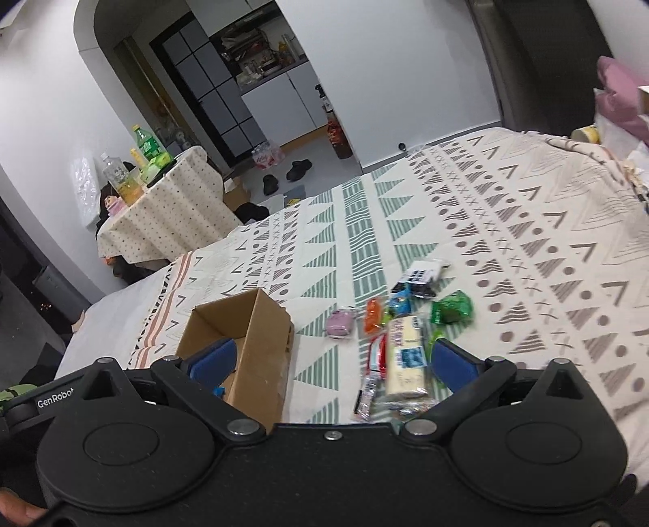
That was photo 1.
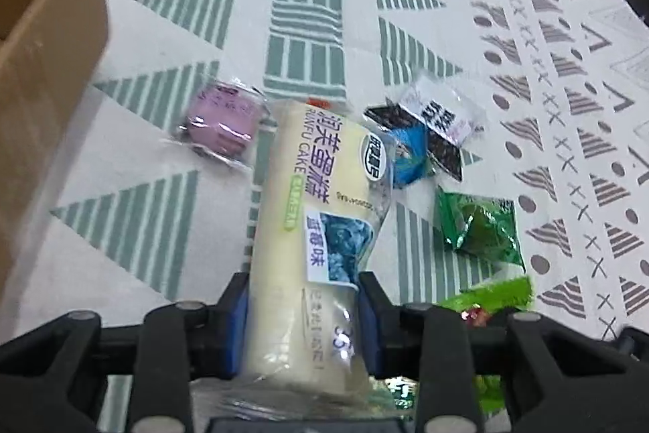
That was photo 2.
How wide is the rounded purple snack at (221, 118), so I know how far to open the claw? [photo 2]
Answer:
Close to 3.9 centimetres.
